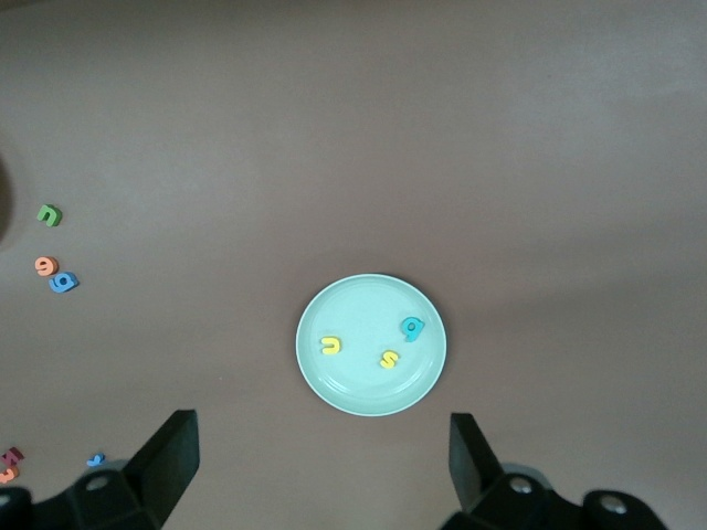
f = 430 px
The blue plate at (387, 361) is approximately 19.7 cm in width.
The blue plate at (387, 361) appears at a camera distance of 58.3 cm.
